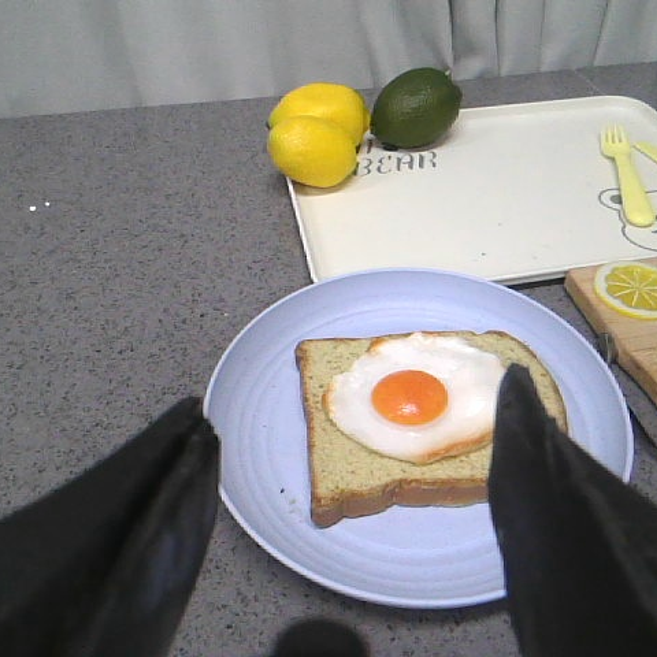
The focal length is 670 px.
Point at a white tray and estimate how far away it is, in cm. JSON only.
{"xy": [511, 201], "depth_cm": 56.2}
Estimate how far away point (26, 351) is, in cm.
43.1
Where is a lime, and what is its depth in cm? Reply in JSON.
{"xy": [416, 106], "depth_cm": 59.2}
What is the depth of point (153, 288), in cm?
47.9
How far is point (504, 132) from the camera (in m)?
0.659
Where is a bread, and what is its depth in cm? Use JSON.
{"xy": [356, 482], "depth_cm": 32.7}
